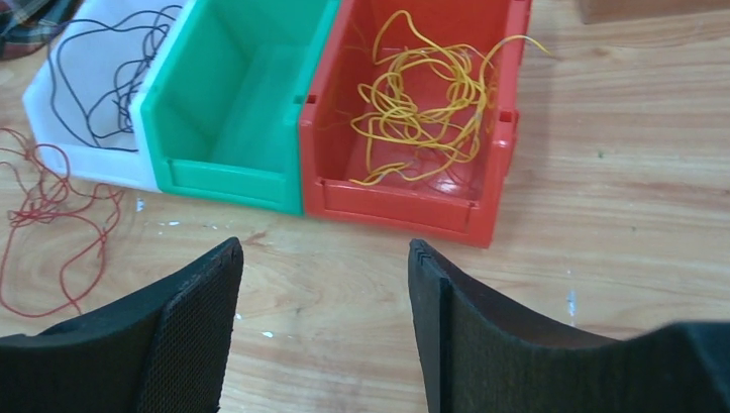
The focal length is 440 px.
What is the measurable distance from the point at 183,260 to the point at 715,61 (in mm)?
409

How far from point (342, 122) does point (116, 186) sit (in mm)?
220

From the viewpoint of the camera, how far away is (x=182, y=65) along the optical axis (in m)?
0.310

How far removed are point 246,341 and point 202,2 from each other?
256 millimetres

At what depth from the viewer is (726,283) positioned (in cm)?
25.3

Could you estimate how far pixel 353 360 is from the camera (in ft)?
0.900

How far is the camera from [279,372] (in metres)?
0.280

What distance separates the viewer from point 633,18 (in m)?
0.334

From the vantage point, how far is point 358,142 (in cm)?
33.3

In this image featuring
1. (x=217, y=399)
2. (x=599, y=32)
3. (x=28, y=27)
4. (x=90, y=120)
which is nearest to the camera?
(x=217, y=399)

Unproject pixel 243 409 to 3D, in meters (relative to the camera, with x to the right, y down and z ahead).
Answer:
(-0.077, 0.129, 0.275)

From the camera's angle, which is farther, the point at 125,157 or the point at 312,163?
the point at 125,157

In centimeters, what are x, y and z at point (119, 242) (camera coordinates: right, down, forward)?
(-20.2, 3.0, 34.6)

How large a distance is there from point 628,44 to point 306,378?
0.330m

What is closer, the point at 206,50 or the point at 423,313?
the point at 423,313

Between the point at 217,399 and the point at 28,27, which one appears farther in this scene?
the point at 28,27

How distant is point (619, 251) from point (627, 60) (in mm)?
149

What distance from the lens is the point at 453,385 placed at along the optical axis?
0.094 metres

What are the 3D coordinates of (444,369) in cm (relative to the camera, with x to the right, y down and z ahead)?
(1.8, 3.7, 10.2)

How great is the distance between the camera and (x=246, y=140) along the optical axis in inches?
14.17

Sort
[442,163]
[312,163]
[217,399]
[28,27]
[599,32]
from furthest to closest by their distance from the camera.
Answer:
[28,27]
[599,32]
[442,163]
[312,163]
[217,399]

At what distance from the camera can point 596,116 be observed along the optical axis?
12.18 inches

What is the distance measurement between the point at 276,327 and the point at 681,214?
26.4 centimetres
